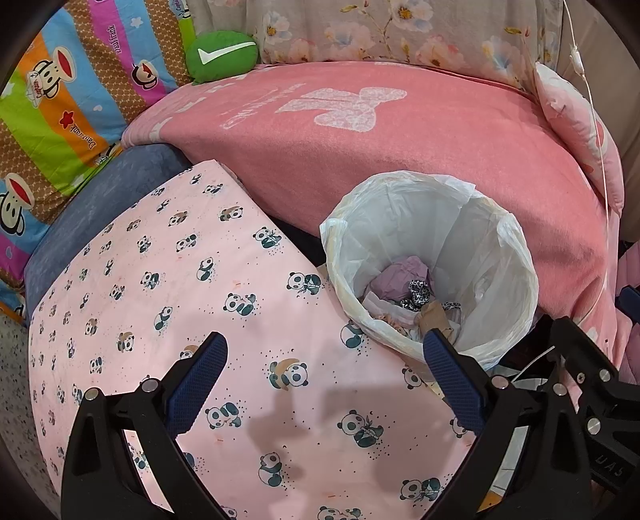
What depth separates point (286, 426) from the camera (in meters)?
0.169

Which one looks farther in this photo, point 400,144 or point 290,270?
point 400,144

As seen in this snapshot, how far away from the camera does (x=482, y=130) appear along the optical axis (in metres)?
0.343

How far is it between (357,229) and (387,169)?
4.08 inches

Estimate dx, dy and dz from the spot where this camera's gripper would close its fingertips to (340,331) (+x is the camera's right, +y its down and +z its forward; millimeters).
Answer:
(13, 27, 82)

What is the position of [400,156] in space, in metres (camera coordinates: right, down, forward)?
(0.104, -0.146, 0.308)

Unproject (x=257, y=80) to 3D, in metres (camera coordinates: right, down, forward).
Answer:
(-0.234, -0.623, 0.651)

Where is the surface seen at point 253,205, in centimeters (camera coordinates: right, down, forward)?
(-10.1, -8.0, 33.0)

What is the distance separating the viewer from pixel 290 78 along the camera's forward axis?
1.988ft

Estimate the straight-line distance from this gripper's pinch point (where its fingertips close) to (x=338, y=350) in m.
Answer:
0.085

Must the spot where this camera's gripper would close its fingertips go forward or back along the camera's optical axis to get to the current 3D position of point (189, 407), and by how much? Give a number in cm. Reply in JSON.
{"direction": "back", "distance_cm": 6.3}

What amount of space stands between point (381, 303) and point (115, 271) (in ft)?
1.435

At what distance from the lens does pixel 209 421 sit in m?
0.171

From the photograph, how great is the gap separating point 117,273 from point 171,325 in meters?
0.167

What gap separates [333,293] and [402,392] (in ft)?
0.373

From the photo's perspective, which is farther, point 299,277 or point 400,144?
point 400,144

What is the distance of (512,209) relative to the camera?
0.846ft

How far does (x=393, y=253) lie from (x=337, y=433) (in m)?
0.308

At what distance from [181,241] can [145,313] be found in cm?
11.2

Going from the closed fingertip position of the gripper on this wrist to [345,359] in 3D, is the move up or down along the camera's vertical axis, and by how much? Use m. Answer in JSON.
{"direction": "down", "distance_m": 0.048}

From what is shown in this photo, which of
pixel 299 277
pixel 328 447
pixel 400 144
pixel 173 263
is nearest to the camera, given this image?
pixel 328 447

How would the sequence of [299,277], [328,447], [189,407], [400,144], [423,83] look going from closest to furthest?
[189,407] < [328,447] < [299,277] < [400,144] < [423,83]

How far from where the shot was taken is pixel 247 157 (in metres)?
0.444

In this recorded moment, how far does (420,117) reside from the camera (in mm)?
371

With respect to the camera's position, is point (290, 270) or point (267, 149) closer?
point (290, 270)

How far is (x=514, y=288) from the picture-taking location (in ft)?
0.729

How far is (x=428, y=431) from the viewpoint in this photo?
154mm
